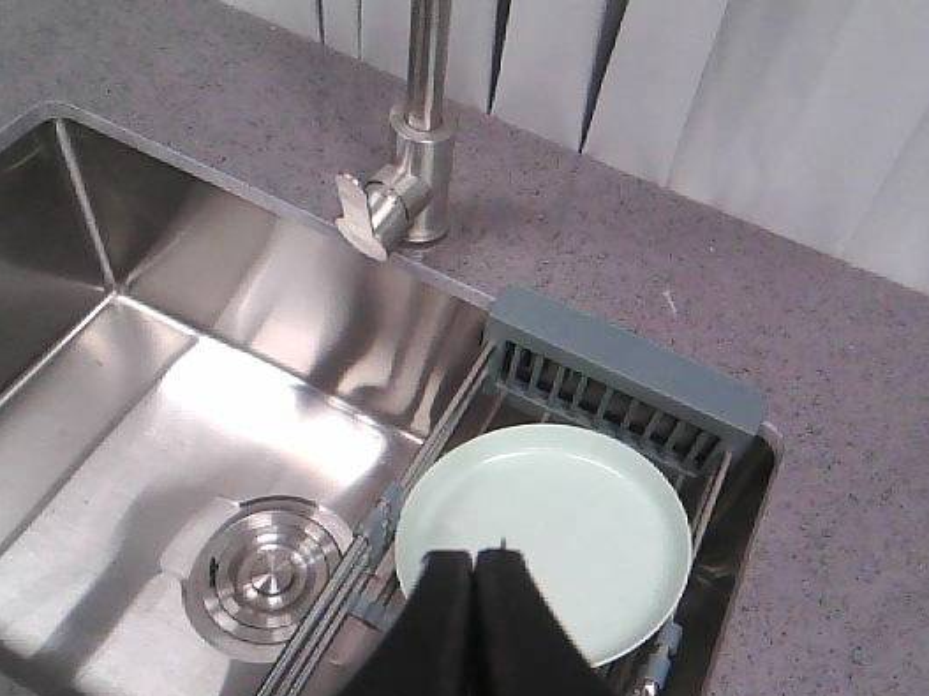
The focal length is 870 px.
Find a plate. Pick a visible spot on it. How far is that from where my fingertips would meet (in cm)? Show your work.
Where the fingertips would meet: pixel (480, 618), depth ≈ 12.0 cm
Plate: pixel (566, 494), depth ≈ 57.9 cm
Ahead = object depth - fingertip depth = 57.9 - 12.0 = 45.9 cm
Right of the fingertips ≈ 5.8 cm
Down from the fingertips ≈ 3.1 cm
Straight-line distance = √(ahead² + right² + down²) = √(45.9² + 5.8² + 3.1²) = 46.4 cm
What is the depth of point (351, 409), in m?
0.767
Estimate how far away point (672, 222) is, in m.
0.659
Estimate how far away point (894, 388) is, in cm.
59.1
